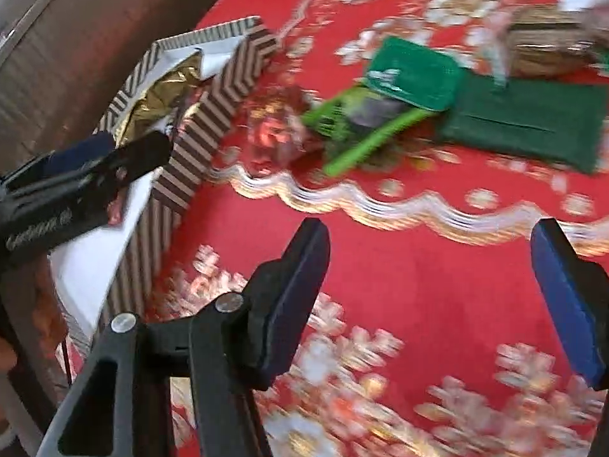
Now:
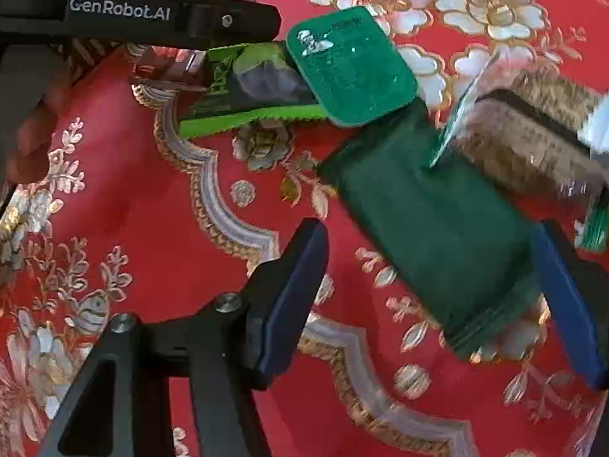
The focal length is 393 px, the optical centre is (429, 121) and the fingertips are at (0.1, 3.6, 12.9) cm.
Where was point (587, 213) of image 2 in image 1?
[598, 56]
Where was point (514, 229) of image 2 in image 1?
[568, 90]
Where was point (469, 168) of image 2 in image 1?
[520, 79]
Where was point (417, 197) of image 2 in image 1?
[503, 109]
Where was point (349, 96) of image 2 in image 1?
[429, 90]
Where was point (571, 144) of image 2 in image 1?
[563, 28]
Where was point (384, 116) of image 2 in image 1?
[456, 88]
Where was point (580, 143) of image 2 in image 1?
[567, 24]
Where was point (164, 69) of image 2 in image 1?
[275, 154]
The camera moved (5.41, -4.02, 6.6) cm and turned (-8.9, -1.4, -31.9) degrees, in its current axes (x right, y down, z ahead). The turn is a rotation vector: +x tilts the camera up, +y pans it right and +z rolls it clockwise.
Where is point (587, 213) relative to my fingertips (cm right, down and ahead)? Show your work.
Match in image 1: (598, 56)
Lens distortion: large, but it mostly cancels out here
Without the rotation = (598, 56) rotated by (8.9, 1.4, 31.9) degrees = (638, 100)
Parallax in y = 100 - 213 = -113 px
Pixels from centre = 100 - 121 = -21 px
Depth = (focal length * move down - pixels from centre * move ahead) / parallax = (393 * (-4.02) - (-21) * 6.6) / (-113) = (-1579.86 - (-138.6)) / (-113) = -1441.26 / (-113) = 12.8 cm
Right of the camera ~ 5.5 cm
Down from the camera ~ 3.2 cm
Offset = (right, down, depth) - fingertips = (5.5, 3.2, 12.8) - (0.1, 3.6, 12.9) = (5.4, -0.4, -0.1) cm
If I closed now, would that point be between the fingertips? no
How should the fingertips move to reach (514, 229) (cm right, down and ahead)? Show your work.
Match in image 1: (568, 90)
Lens distortion: small
Without the rotation = (568, 90) rotated by (8.9, 1.4, 31.9) degrees = (592, 113)
Parallax in y = 113 - 229 = -116 px
Pixels from centre = 113 - 121 = -8 px
Depth = (focal length * move down - pixels from centre * move ahead) / parallax = (393 * (-4.02) - (-8) * 6.6) / (-116) = (-1579.86 - (-52.8)) / (-116) = -1527.06 / (-116) = 13.2 cm
Right of the camera ~ 3.0 cm
Down from the camera ~ 3.8 cm
Offset = (right, down, depth) - fingertips = (3.0, 3.8, 13.2) - (0.1, 3.6, 12.9) = (2.9, 0.2, 0.3) cm
If I closed now, would that point be between the fingertips? maybe
